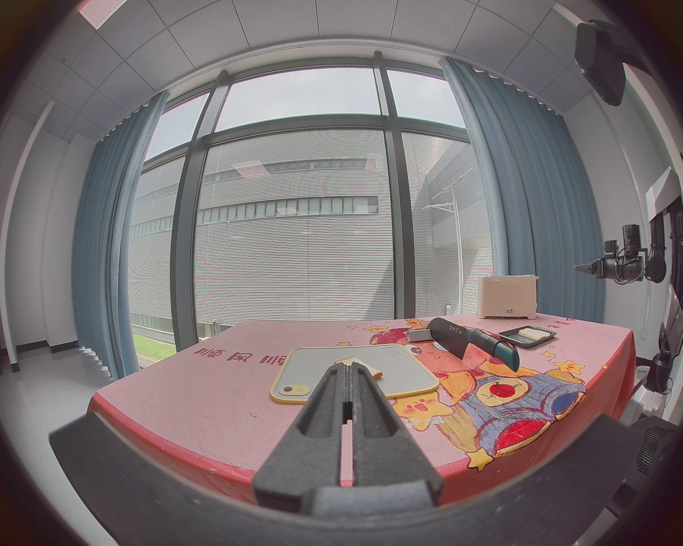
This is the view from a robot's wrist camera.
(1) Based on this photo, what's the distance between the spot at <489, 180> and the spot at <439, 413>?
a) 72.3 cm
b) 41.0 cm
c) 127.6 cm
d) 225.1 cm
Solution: c)
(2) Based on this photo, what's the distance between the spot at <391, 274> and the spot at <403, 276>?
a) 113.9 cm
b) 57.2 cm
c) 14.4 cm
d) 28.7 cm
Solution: c)
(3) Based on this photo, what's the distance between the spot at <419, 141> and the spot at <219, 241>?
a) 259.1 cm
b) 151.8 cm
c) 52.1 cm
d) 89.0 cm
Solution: b)
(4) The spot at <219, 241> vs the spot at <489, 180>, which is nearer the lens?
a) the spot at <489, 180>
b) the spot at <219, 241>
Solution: a)
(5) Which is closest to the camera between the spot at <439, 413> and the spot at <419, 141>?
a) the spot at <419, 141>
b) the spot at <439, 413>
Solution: b)
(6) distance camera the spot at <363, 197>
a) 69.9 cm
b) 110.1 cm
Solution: b)
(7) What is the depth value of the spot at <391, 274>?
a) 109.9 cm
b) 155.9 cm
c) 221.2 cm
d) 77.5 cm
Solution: a)
